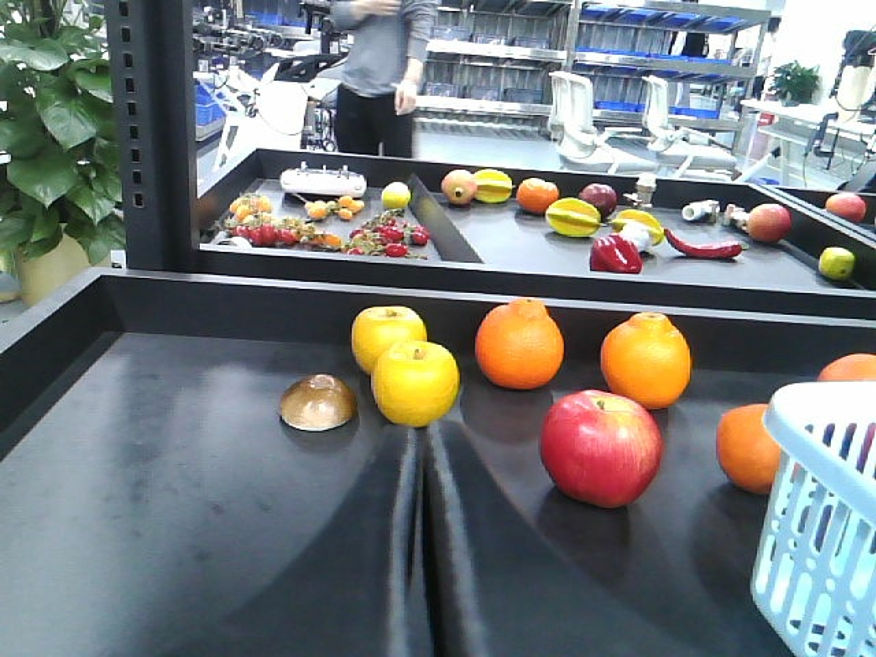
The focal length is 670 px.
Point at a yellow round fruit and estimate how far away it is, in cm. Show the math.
Pixel: (415, 377)
Opposite edges: (371, 383), (459, 383)
Apparent size = 459 - 371 = 88 px
True size ≈ 8.3 cm
Depth = focal length * true size / apparent size = 670 * 8.3 / 88 = 63.2 cm
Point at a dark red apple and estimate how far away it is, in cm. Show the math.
Pixel: (768, 225)
Opposite edges: (768, 204), (768, 241)
Apparent size = 241 - 204 = 37 px
True size ≈ 7.4 cm
Depth = focal length * true size / apparent size = 670 * 7.4 / 37 = 134.0 cm
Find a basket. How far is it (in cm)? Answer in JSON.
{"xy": [813, 582], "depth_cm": 40.8}
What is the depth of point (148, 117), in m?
0.739
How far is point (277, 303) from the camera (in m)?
0.782
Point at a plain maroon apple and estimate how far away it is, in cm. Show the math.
Pixel: (600, 438)
Opposite edges: (542, 431), (659, 465)
Apparent size = sqrt((659 - 542)^2 + (465 - 431)^2) = 122 px
True size ≈ 9.3 cm
Depth = focal length * true size / apparent size = 670 * 9.3 / 122 = 51.1 cm
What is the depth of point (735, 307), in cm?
92.9
